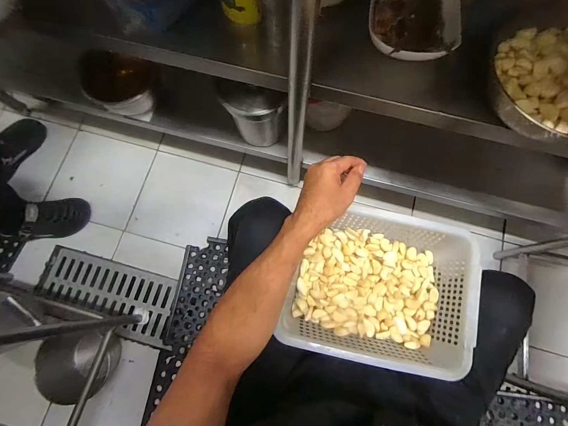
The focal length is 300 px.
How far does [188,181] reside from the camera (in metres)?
1.046

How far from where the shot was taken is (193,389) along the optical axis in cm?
36.3

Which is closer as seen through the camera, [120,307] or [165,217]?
[120,307]

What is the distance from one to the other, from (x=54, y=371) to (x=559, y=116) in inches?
47.41

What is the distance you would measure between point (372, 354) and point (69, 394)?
85.9cm

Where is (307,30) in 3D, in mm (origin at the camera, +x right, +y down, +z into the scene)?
(31, -245, 401)

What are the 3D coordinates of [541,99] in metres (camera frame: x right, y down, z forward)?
(0.383, -0.169, 0.446)

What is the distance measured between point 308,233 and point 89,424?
33.18 inches

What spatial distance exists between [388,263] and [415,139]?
0.598 meters

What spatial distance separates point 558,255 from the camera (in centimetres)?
78.0

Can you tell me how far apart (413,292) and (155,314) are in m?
0.744

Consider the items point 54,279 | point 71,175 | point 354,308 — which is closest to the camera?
point 354,308

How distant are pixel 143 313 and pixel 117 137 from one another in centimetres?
69.5

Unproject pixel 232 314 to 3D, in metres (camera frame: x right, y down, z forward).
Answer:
(-0.071, 0.140, 0.415)

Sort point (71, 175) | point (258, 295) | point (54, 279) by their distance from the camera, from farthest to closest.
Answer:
point (71, 175) > point (54, 279) > point (258, 295)

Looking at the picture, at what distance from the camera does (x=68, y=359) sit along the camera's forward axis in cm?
81.0

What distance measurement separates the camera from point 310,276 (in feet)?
1.813

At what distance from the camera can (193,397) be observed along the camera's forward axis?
0.357 metres

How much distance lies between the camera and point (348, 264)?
0.548 metres

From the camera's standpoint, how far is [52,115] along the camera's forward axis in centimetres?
100.0

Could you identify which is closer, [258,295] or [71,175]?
[258,295]

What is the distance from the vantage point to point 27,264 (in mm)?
930

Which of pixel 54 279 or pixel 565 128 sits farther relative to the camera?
pixel 54 279
